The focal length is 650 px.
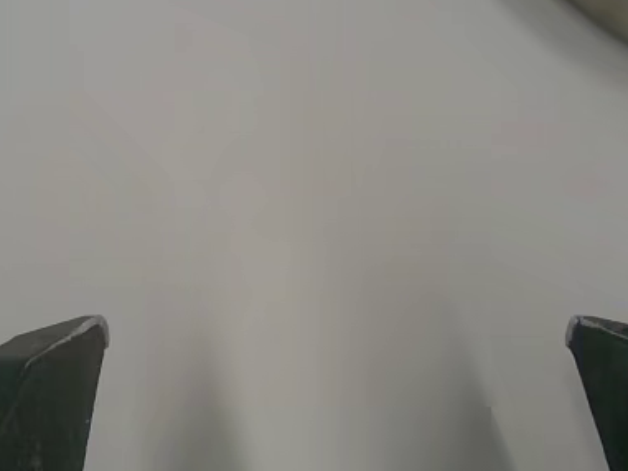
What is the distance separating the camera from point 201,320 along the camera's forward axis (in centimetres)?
14.5

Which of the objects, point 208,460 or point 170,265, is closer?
point 208,460

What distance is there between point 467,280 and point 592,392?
5.1 cm

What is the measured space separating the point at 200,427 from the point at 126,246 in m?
0.049

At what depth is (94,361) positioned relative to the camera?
0.093 meters

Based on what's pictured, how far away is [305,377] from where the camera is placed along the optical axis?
0.137m

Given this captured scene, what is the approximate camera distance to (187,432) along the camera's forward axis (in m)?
0.133

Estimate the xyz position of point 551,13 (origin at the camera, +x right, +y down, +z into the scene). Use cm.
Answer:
(6.2, -5.8, 17.6)

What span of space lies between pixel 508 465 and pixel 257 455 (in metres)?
0.049

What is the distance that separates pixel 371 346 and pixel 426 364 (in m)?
0.012

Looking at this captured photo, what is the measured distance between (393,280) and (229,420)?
0.154 feet

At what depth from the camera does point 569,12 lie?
0.175 meters

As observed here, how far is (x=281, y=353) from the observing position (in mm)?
140

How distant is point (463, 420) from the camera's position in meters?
0.129

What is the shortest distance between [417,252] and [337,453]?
0.048 m

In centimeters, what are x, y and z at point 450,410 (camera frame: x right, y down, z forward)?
(2.8, 3.6, 13.1)

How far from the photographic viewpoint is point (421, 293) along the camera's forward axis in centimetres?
14.3

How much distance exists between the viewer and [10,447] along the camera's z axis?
63 millimetres

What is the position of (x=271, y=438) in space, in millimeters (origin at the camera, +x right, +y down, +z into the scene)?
(-9, 42, 131)
